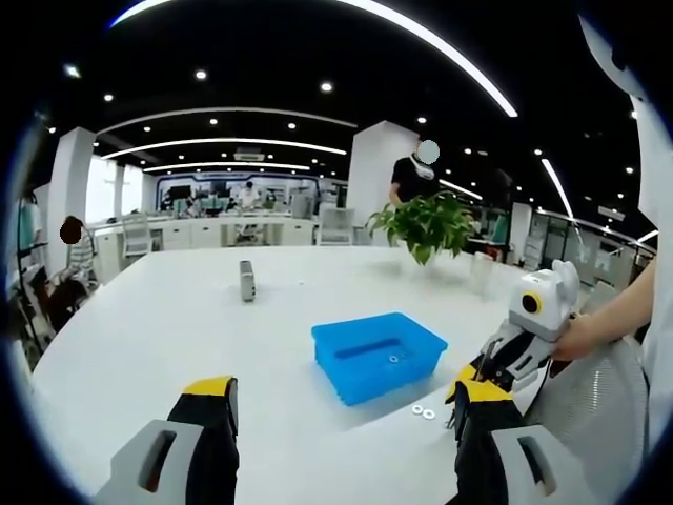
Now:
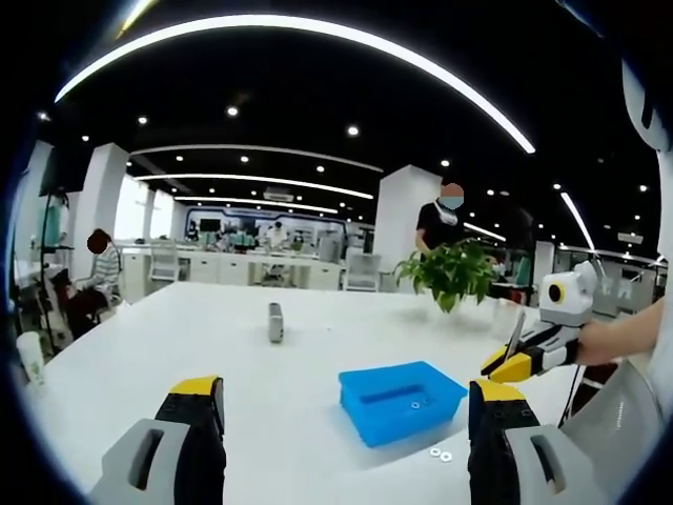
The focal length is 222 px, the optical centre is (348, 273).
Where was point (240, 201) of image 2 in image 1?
[210, 165]
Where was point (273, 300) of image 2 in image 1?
[245, 258]
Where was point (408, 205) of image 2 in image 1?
[382, 160]
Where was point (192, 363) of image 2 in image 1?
[167, 333]
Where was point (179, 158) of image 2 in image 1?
[146, 129]
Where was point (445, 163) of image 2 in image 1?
[422, 120]
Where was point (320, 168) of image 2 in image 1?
[291, 125]
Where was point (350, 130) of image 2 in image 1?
[324, 87]
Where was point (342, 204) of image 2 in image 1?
[314, 160]
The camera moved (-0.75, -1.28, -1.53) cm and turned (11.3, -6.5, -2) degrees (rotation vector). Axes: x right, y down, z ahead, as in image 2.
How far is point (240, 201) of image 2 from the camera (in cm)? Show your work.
Same point in image 1: (210, 165)
Lens distortion: too large to triangulate
Estimated depth ≈ 497.4 cm
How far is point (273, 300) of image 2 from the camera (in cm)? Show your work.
Same point in image 1: (245, 258)
Lens distortion: too large to triangulate
Estimated depth ≈ 86.3 cm
